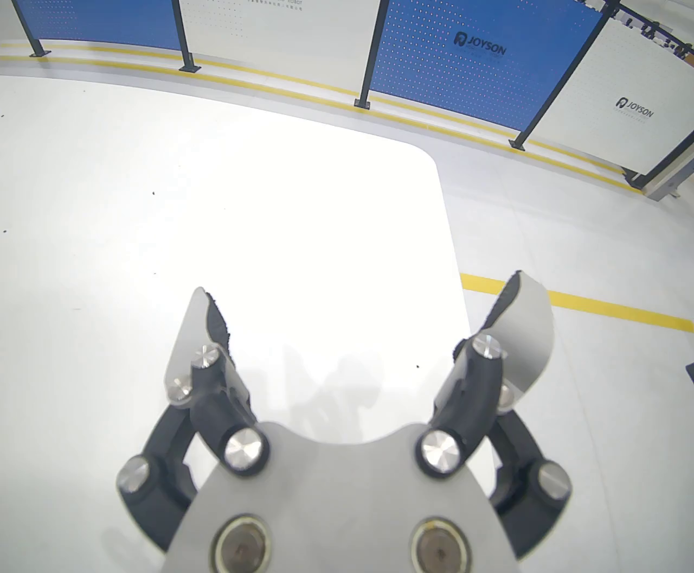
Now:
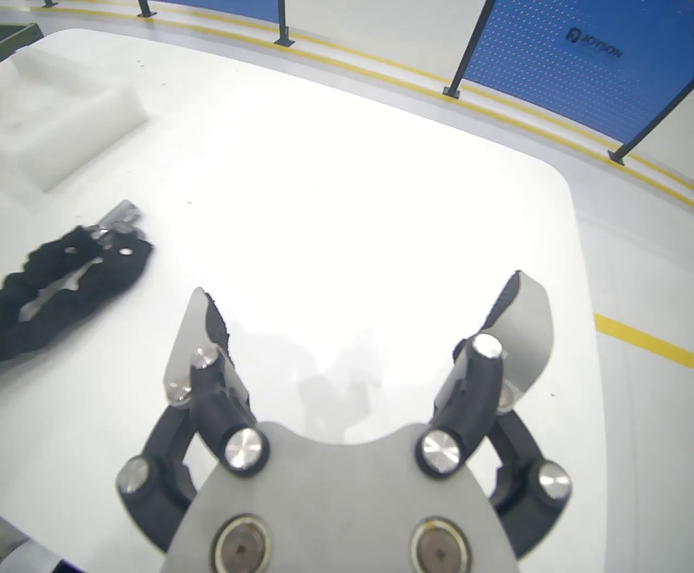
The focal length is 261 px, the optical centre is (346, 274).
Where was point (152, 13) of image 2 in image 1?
[45, 52]
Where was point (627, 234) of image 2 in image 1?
[536, 210]
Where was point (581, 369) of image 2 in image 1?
[446, 334]
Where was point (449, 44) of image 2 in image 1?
[351, 59]
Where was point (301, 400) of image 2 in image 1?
[107, 430]
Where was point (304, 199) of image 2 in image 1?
[139, 207]
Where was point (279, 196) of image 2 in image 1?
[109, 208]
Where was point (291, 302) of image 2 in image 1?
[108, 319]
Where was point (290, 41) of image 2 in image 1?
[196, 67]
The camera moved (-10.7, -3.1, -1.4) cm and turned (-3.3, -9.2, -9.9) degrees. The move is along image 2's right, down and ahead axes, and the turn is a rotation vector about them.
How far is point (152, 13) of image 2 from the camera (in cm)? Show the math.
Same point in image 1: (45, 52)
Lens distortion: too large to triangulate
Depth by eye ≈ 193.8 cm
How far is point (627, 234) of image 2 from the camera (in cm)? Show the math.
Same point in image 1: (536, 210)
Lens distortion: too large to triangulate
Depth by eye ≈ 146.5 cm
